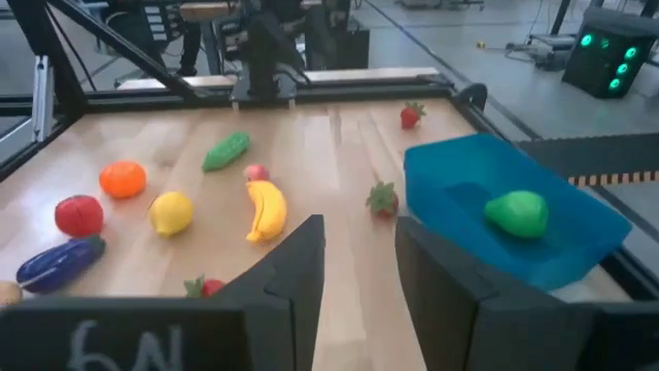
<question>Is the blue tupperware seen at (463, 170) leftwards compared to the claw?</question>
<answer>no</answer>
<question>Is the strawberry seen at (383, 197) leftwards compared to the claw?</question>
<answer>no</answer>
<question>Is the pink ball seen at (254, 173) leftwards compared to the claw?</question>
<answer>yes</answer>
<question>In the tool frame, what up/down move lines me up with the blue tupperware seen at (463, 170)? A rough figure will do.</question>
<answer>down: 8 centimetres</answer>
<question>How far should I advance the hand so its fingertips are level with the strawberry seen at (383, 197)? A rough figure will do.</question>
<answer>~26 centimetres</answer>
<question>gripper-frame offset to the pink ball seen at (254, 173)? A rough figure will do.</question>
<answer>left: 11 centimetres, down: 8 centimetres, forward: 31 centimetres</answer>
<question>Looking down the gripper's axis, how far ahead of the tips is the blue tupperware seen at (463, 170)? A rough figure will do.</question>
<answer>~31 centimetres</answer>
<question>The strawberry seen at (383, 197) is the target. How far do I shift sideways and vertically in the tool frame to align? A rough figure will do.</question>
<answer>right: 5 centimetres, down: 9 centimetres</answer>
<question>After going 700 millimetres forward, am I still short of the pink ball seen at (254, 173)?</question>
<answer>no</answer>
